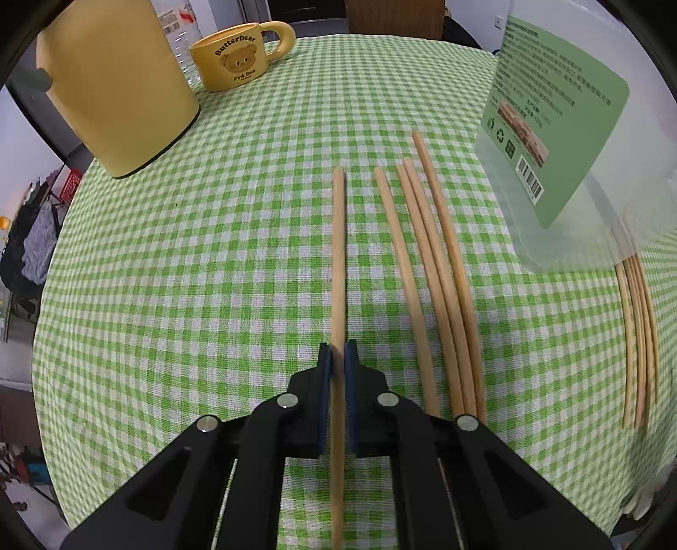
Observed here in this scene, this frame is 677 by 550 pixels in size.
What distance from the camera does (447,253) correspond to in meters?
0.15

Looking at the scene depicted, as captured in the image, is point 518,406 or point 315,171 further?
point 315,171

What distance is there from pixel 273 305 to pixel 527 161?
174 mm

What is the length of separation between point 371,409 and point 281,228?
0.12m

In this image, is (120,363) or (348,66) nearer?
(120,363)

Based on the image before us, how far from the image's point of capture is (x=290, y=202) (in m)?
0.17

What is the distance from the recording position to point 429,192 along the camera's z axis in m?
0.16

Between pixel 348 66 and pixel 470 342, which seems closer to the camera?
pixel 470 342

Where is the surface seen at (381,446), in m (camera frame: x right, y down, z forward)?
(0.013, 0.046, 0.064)

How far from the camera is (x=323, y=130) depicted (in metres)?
0.19

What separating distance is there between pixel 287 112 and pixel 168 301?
0.646 ft

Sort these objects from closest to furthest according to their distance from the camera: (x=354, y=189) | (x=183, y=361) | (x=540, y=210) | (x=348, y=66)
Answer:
1. (x=540, y=210)
2. (x=183, y=361)
3. (x=354, y=189)
4. (x=348, y=66)

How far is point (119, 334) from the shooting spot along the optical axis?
0.14 meters

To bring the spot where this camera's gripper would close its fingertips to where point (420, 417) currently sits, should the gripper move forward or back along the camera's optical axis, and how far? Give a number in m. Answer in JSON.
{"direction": "back", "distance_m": 0.063}

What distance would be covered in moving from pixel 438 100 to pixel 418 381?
0.27 meters

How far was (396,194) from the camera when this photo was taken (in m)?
0.16

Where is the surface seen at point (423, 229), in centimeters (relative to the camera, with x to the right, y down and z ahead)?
(5.3, -3.4, 15.0)

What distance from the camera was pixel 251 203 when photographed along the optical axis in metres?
0.17

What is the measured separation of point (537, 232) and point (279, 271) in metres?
0.16

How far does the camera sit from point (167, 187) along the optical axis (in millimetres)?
186

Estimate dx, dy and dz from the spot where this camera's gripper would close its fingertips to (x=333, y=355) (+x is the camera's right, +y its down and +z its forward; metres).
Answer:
(-0.001, 0.000, -0.002)

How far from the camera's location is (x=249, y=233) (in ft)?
0.52

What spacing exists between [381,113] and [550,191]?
0.16m

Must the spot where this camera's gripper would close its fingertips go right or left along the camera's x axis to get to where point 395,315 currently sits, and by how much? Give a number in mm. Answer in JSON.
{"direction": "right", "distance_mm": 32}

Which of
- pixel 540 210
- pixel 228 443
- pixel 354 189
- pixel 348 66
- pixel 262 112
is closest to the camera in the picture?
pixel 228 443

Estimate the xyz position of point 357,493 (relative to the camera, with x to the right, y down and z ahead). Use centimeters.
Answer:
(1.1, 10.9, 10.5)

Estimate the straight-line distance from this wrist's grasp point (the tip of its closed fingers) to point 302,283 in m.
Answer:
0.04
